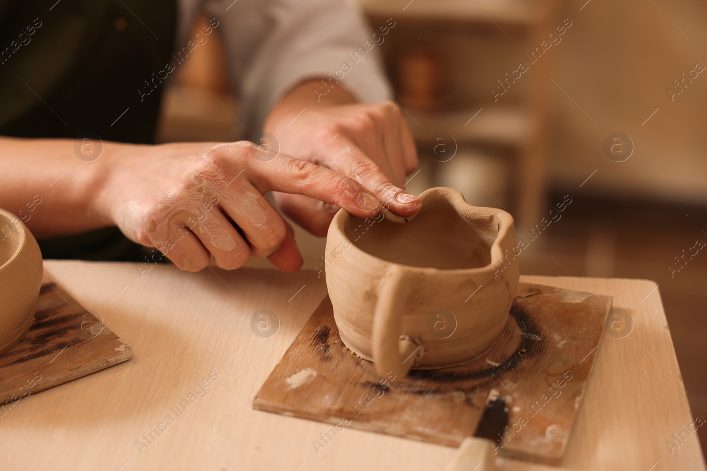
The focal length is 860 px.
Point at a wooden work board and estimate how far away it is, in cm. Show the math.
Position in the image: (454, 393)
Endpoints: (253, 401), (592, 364)
Size in the image = √((592 − 253)² + (401 − 364)²) = 341 px
Real size ≈ 18.6 cm
Depth = focal length × real size ÷ size in the image = 860 × 18.6 ÷ 341 = 46.9 cm
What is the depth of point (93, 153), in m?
0.60
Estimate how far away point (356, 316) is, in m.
0.47
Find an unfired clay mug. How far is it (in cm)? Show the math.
Position in the image: (422, 282)
Endpoints: (334, 310), (512, 254)
Size in the image = √((512 − 334)² + (310 − 254)²) = 187 px
Real size ≈ 10.2 cm
Depth = focal length × real size ÷ size in the image = 860 × 10.2 ÷ 187 = 46.9 cm
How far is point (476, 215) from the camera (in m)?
0.51
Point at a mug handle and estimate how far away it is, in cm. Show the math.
Position in the image: (389, 328)
Endpoints: (391, 266), (395, 376)
Size in the image = √((395 − 391)² + (376 − 266)²) = 110 px
Real size ≈ 5.7 cm
Depth = focal length × real size ÷ size in the image = 860 × 5.7 ÷ 110 = 44.6 cm
